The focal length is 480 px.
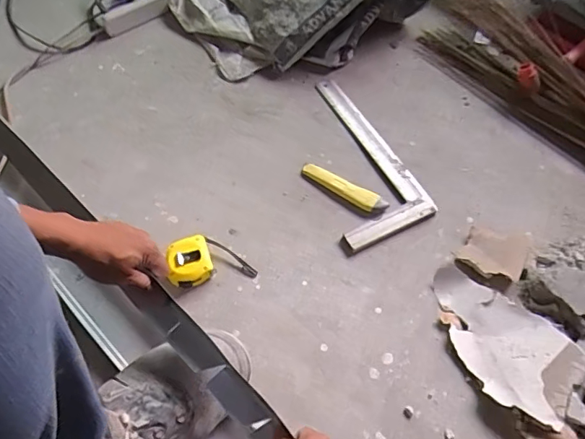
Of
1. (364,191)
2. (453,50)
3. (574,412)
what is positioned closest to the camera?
(574,412)

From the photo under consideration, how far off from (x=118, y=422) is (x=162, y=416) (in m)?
0.05

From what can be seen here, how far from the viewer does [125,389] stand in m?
0.56

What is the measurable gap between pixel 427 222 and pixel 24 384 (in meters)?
0.63

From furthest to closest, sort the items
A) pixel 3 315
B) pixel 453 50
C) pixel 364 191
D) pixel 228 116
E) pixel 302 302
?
pixel 453 50, pixel 228 116, pixel 364 191, pixel 302 302, pixel 3 315

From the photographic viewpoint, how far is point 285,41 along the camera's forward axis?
956mm

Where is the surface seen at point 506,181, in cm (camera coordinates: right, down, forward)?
(37.0, -6.6, 83.4)

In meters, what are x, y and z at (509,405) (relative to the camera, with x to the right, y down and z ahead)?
(0.275, 0.236, 0.611)

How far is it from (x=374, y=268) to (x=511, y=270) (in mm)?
203

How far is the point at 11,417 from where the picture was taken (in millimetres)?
301

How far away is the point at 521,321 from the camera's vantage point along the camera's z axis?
2.197 feet

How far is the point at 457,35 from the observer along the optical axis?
3.475 feet

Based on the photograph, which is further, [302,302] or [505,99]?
[505,99]

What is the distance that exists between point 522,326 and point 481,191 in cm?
25.5

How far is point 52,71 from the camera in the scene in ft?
3.19

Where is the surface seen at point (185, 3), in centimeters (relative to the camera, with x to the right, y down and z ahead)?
(-23.6, -48.0, 107.0)

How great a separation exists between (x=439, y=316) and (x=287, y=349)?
0.737 ft

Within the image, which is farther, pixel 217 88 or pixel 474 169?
pixel 217 88

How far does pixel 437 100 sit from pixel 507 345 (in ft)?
1.57

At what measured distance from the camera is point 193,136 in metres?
0.90

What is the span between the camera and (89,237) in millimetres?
565

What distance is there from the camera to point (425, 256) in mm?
755

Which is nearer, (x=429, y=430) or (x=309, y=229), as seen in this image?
(x=429, y=430)
